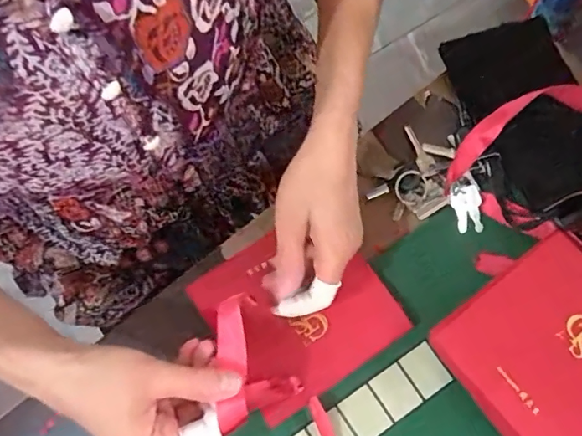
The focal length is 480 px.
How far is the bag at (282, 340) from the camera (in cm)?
40.2
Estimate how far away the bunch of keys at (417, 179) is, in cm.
44.0
